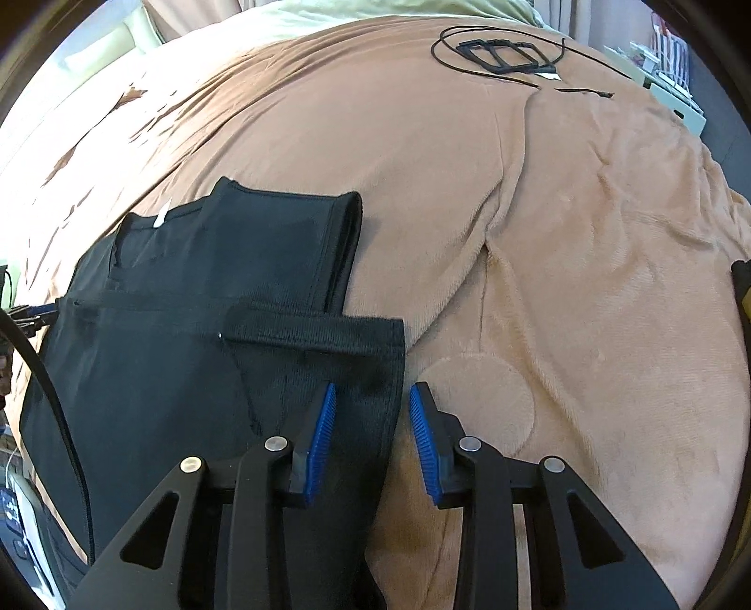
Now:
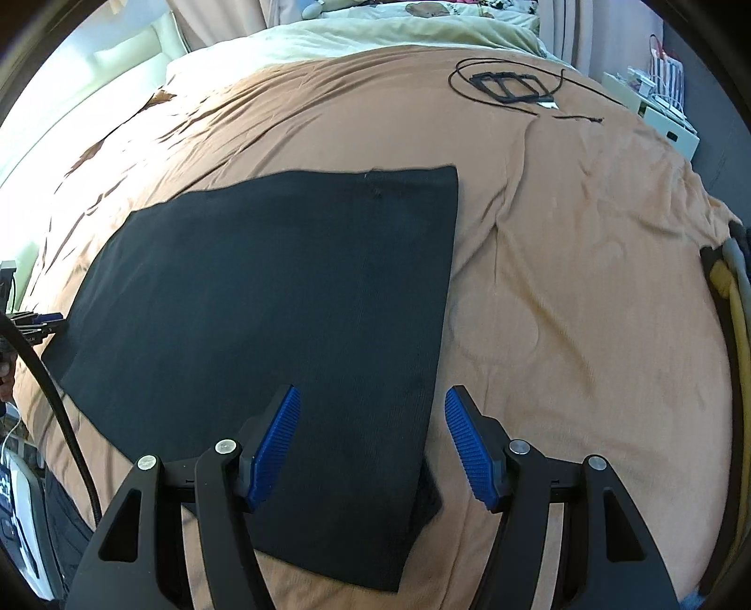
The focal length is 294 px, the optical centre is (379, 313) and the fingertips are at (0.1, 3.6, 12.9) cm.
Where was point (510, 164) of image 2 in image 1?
[507, 149]
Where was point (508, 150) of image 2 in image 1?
[504, 131]
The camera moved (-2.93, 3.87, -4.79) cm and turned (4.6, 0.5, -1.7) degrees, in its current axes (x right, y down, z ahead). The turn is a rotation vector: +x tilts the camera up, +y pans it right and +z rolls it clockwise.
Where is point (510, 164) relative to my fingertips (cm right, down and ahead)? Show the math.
Match in image 1: (507, 149)
Lens distortion: too large to triangulate
Depth by eye ≈ 23.4 cm
Right of the camera ≈ 12.5 cm
Down from the camera ≈ -14.2 cm
Offset = (right, down, depth) − fingertips = (12.5, -14.2, 23.4) − (0.1, 3.6, 12.9) = (12.4, -17.8, 10.5) cm
Between the fingers? no
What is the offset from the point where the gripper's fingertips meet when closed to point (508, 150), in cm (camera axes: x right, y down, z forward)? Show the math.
Match in image 1: (504, 131)
Lens distortion: too large to triangulate
Depth by eye ≈ 24.4 cm
Right of the camera ≈ 13.1 cm
Down from the camera ≈ -16.5 cm
Offset = (right, down, depth) − fingertips = (13.1, -16.5, 24.4) − (0.1, 3.6, 12.9) = (13.0, -20.1, 11.5) cm
Between the fingers? no
